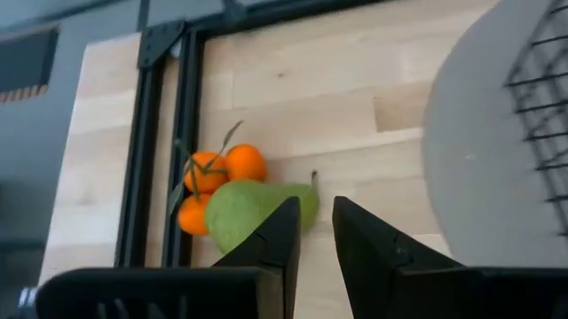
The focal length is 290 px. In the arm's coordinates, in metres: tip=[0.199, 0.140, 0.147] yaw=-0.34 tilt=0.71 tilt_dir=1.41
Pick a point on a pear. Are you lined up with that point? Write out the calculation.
Pear: at (245, 199)
Spot straight below the gripper: (326, 243)
Gap right in the image ≈ -0.058 m
Gap up in the image ≈ 0.028 m
Image right, in the arm's axes = (cos(yaw), sin(yaw)) = (cos(-0.34), sin(-0.34)) = (0.943, -0.333)
Image up, in the arm's axes = (-sin(yaw), cos(yaw)) = (0.333, 0.943)
Move = gap right × image right + gap up × image up = -0.058 × (0.943, -0.333) + 0.028 × (0.333, 0.943) = (-0.045, 0.046) m
Goal = tip + move = (0.199, 0.140) + (-0.045, 0.046) = (0.154, 0.186) m
Distance to move = √((-0.045)² + 0.046²) = 0.064 m
Lined up (within 0.02 m)? 0.064 ≥ 0.02, so no
